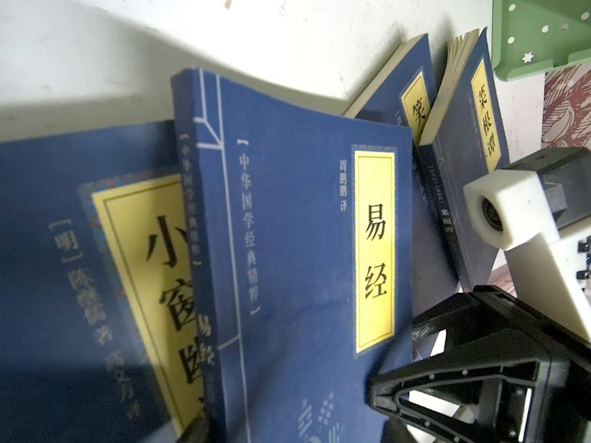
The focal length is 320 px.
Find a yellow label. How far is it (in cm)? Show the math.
Pixel: (375, 210)
Endpoints: (374, 152), (376, 342)
Apparent span = √((376 - 374)² + (342 - 152)²) = 190 px
Actual span ≈ 8.7 cm
Distance = focal length × actual span / apparent span = 320 × 8.7 / 190 = 14.7 cm
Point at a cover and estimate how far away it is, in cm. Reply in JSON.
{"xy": [295, 180], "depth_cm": 11.6}
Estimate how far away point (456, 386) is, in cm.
20.1
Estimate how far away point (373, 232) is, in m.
0.154
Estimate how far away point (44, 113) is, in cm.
8.5
